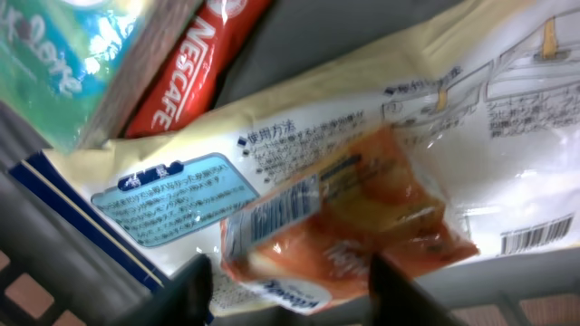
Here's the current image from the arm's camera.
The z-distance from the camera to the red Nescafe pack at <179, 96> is 11.5 centimeters.
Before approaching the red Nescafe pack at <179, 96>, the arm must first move 4.3 centimeters left and 4.5 centimeters up.
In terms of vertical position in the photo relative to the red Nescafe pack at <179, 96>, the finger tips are further down.
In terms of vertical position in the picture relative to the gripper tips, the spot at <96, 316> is further down.
